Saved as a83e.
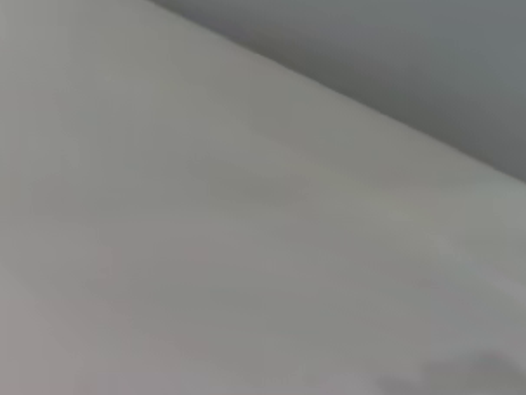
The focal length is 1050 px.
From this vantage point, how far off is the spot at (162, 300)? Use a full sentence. In this image, the depth of the spot at (162, 300) is roughly 414 mm.
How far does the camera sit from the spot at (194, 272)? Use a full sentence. The distance from the camera to the spot at (194, 272) is 442 mm.
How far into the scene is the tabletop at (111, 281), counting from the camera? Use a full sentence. The range from the camera to the tabletop at (111, 281) is 414 mm.
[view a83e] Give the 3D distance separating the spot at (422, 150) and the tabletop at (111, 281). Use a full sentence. The tabletop at (111, 281) lies at a distance from the spot at (422, 150) of about 329 mm.
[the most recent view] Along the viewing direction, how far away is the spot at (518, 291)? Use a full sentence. The camera's distance to the spot at (518, 291) comes out to 545 mm.
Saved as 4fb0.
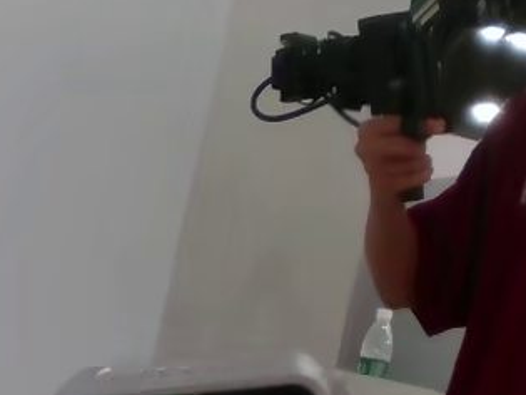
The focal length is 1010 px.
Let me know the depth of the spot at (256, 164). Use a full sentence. From where the picture was taken, the spot at (256, 164) is about 1952 mm away.
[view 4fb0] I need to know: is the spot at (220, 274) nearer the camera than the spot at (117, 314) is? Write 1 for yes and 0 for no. 0
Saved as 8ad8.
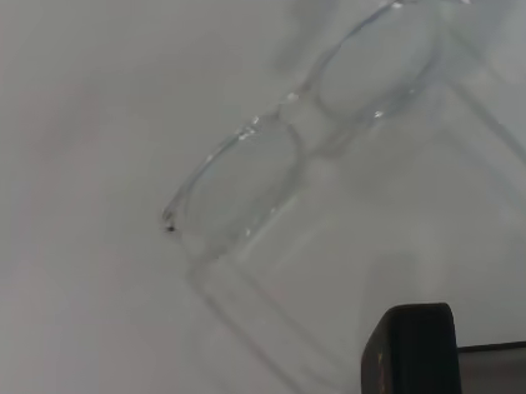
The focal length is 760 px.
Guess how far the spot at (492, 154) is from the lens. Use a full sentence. The camera sees the spot at (492, 154) at a depth of 313 mm.
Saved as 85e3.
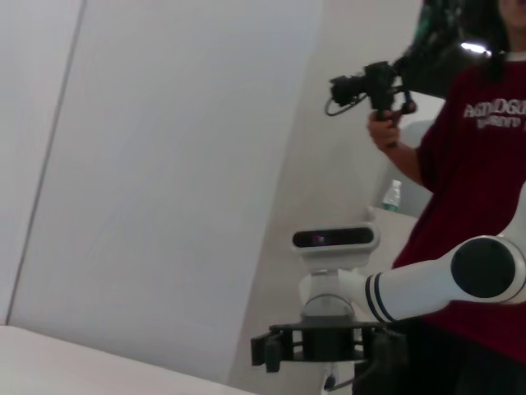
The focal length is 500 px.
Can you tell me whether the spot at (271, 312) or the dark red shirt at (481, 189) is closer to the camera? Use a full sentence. The spot at (271, 312) and the dark red shirt at (481, 189) differ in depth, and the closer of them is the dark red shirt at (481, 189).
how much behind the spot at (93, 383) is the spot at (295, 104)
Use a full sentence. From the camera, the spot at (295, 104) is more distant than the spot at (93, 383) by 183 mm.
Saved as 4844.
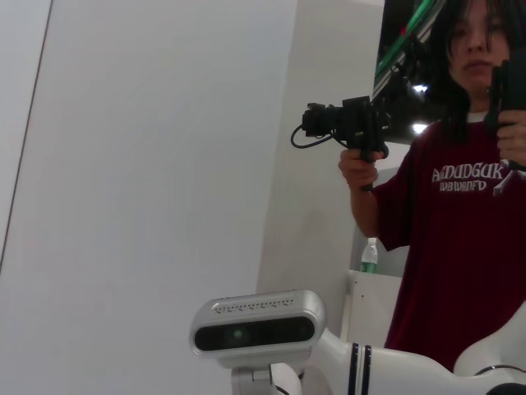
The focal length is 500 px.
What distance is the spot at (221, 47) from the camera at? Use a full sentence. In camera coordinates, the spot at (221, 47) has a depth of 849 mm.
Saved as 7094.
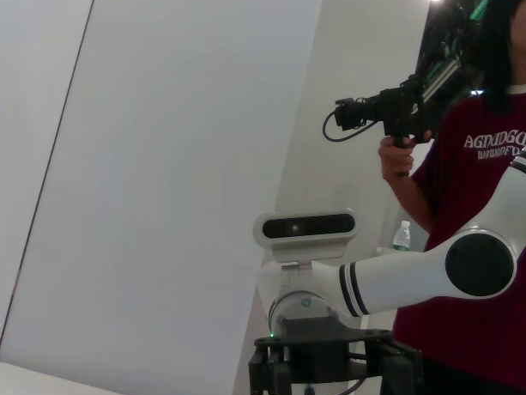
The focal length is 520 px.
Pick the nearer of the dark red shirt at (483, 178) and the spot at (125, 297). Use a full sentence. From the camera's viewpoint, the closer of the dark red shirt at (483, 178) and the spot at (125, 297) is the spot at (125, 297).
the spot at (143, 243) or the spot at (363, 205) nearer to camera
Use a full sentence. Of the spot at (143, 243) and the spot at (363, 205), the shallower in depth is the spot at (143, 243).
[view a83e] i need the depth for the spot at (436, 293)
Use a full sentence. The camera is separated from the spot at (436, 293) by 509 mm.
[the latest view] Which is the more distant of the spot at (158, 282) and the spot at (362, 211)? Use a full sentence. Of the spot at (158, 282) and the spot at (362, 211), the one sitting further away is the spot at (362, 211).
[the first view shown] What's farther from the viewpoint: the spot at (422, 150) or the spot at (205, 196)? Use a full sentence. Between the spot at (422, 150) and the spot at (205, 196), the greater distance from the camera belongs to the spot at (422, 150).
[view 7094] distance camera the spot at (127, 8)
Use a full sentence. The spot at (127, 8) sits 930 mm from the camera.
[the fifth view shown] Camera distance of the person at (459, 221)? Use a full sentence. From the lens, the person at (459, 221) is about 1039 mm away.
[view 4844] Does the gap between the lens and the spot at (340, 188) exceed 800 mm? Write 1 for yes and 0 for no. 1
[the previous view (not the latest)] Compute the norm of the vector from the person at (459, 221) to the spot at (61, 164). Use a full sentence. A string stretched from the person at (459, 221) to the spot at (61, 164) would measure 771 mm.
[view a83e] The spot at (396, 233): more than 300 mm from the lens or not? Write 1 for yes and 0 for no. 1
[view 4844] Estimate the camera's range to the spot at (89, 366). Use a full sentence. The camera's distance to the spot at (89, 366) comes out to 778 mm.
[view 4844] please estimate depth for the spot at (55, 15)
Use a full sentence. The distance from the camera to the spot at (55, 15) is 806 mm.
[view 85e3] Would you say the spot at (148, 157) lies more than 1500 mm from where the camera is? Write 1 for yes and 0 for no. 0
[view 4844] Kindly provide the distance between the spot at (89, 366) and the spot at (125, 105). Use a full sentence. A straight line from the spot at (89, 366) to the spot at (125, 105) would be 413 mm long.
